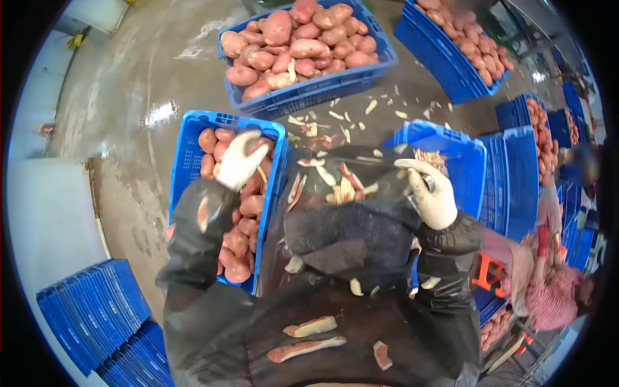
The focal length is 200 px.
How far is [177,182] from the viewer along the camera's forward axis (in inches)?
24.00

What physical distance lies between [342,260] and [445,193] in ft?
0.863

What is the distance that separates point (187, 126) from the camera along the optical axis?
0.569 metres

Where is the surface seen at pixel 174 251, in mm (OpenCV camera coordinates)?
(-238, 107, 274)

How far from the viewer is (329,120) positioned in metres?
0.835

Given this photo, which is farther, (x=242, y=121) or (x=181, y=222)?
(x=242, y=121)

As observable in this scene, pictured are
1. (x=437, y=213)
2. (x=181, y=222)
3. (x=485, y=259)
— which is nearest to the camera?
(x=437, y=213)

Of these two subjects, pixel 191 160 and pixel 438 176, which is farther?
pixel 191 160

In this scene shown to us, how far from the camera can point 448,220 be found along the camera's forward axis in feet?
0.775

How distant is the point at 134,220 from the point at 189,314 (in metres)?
1.350

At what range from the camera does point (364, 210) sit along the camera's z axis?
0.423 m

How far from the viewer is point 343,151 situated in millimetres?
469

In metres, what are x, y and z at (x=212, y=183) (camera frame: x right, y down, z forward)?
(-0.179, -0.011, 0.327)

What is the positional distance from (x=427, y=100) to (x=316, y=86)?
2.043ft

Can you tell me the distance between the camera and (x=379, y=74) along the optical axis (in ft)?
1.997

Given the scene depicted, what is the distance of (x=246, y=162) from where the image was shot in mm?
367

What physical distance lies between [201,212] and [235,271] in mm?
342

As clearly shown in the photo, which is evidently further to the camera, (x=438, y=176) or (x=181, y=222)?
(x=181, y=222)

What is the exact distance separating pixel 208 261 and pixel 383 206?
1.220 feet

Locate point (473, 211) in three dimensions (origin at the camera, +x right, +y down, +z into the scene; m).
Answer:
(0.620, 0.082, 0.561)

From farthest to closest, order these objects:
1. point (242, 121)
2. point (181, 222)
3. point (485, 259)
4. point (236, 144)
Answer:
point (485, 259) → point (242, 121) → point (236, 144) → point (181, 222)

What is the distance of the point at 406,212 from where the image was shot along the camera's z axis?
0.381 meters

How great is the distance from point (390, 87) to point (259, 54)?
62.5cm
